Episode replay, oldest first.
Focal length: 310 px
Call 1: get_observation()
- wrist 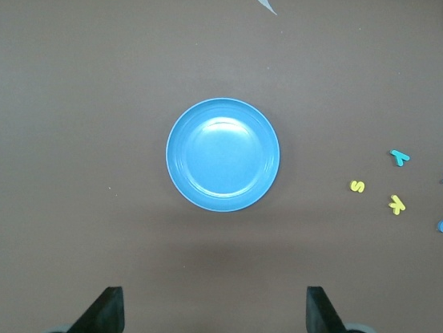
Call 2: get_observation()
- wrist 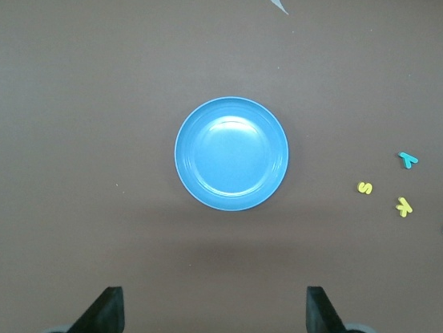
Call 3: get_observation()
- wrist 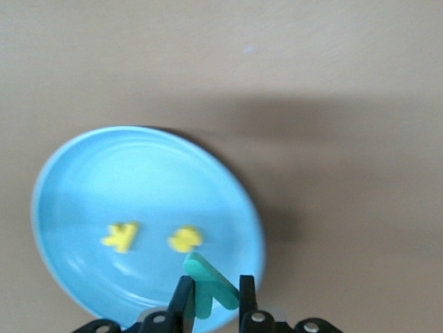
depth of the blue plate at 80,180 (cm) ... 27
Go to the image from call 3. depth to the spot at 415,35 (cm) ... 20
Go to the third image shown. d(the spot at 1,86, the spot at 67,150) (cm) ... 8
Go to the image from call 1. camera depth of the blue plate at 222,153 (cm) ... 56
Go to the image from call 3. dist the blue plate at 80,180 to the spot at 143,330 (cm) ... 19
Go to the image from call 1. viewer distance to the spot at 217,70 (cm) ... 55
